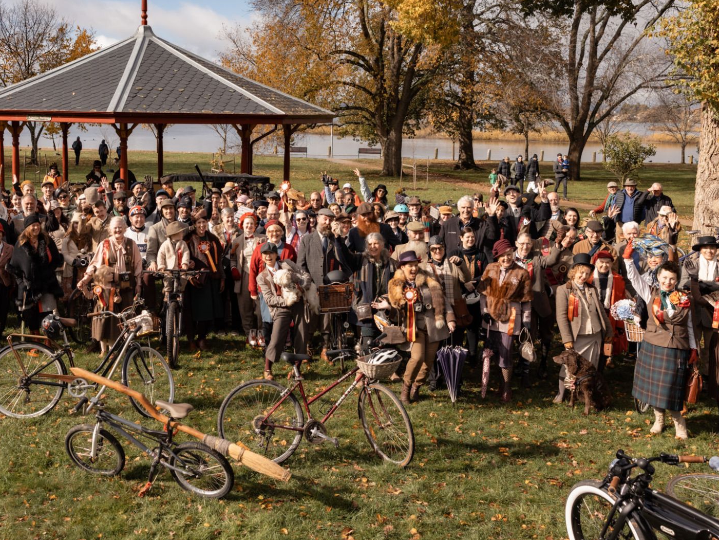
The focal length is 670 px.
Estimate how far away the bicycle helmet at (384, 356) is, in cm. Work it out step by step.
Edge pixels: (367, 361), (400, 355)
True span ≈ 29.7 cm
Span in pixels = √((400 - 367)² + (361 - 355)²) = 34 px
Distance from the camera = focal length × true span / span in pixels = 670 × 29.7 / 34 = 585.3 cm
